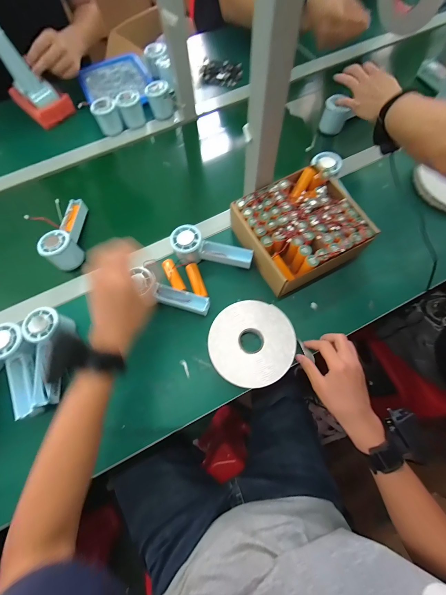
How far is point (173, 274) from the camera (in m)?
0.461
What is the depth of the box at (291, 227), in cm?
46.4
